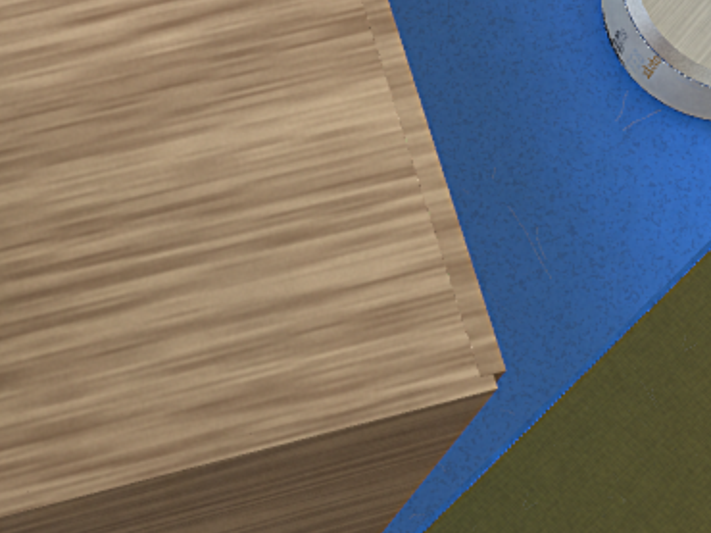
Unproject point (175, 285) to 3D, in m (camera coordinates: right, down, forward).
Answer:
(-0.041, 0.004, 0.498)

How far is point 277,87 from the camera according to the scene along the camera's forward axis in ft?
1.694

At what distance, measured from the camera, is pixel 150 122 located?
20.05 inches

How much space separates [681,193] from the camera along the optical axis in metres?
0.766

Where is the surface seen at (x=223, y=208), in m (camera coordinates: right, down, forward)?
(-0.031, -0.013, 0.505)

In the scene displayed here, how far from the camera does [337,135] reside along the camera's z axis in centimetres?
51.5

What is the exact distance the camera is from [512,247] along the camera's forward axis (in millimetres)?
751

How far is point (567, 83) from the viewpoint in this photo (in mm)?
773

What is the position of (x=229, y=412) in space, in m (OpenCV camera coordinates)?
(-0.029, 0.033, 0.491)

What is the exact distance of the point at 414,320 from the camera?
0.503 metres

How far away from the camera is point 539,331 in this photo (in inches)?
29.27

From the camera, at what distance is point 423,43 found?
0.770 m
